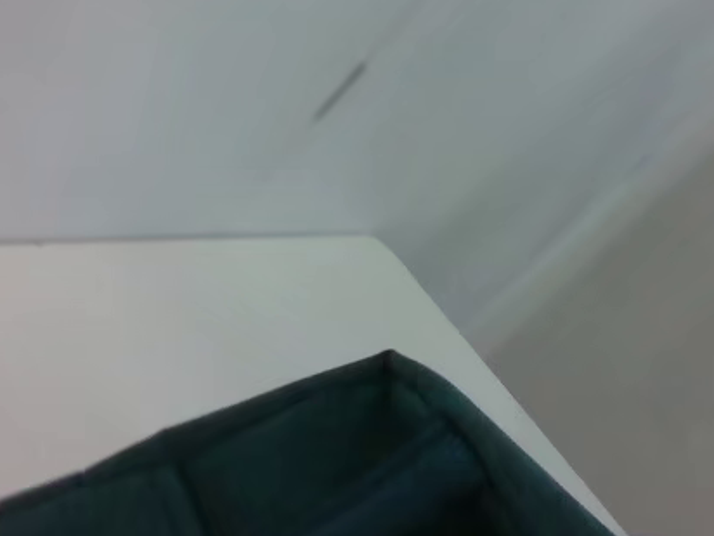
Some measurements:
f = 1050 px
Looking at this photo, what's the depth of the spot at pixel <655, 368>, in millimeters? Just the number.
1719
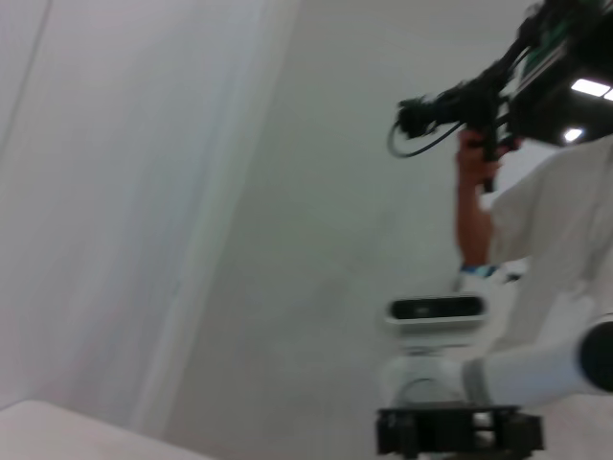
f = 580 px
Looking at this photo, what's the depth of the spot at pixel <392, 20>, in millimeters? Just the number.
1775
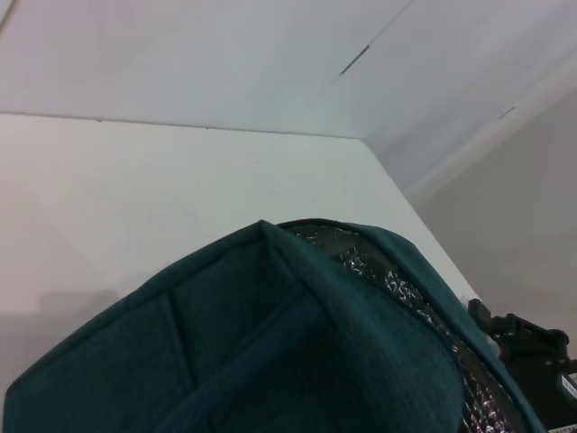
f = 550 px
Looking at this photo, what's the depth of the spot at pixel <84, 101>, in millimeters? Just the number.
437
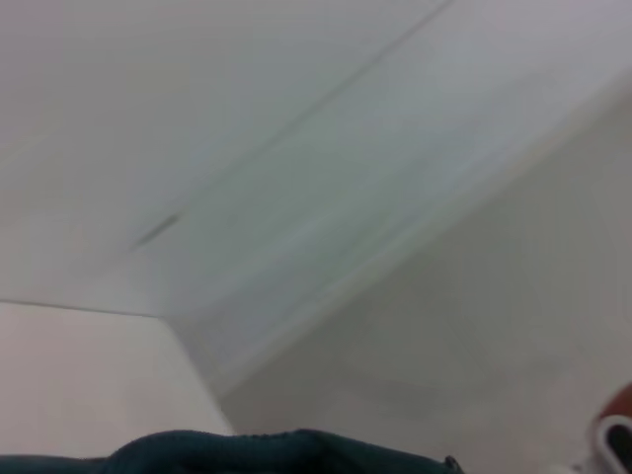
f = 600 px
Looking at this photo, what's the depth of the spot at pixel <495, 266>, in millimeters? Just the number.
1675
